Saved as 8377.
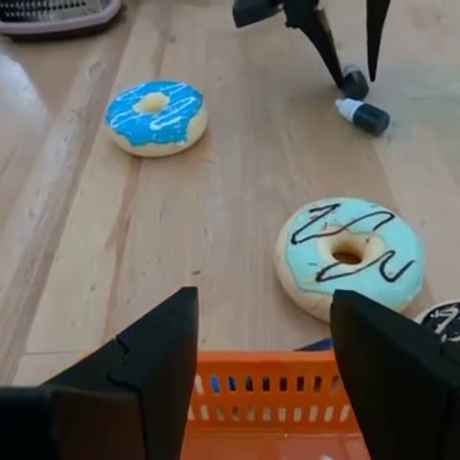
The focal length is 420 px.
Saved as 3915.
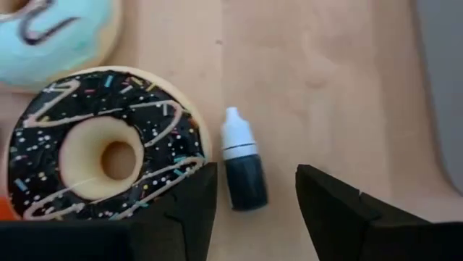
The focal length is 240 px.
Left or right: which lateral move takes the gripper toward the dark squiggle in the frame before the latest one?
Right
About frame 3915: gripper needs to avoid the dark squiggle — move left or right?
Right
